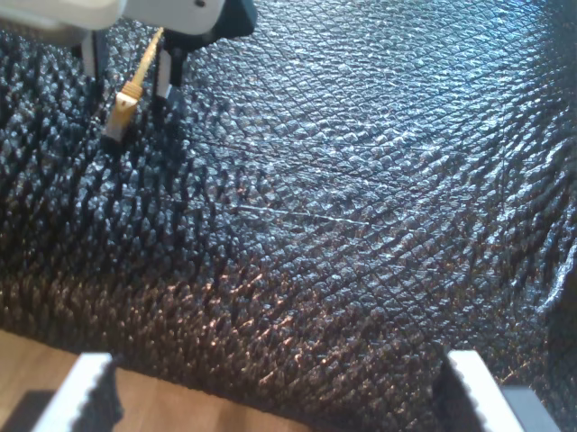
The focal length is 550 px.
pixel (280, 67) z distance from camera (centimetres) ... 37.3
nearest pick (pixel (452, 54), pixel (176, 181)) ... pixel (176, 181)
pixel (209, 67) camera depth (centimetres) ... 36.6
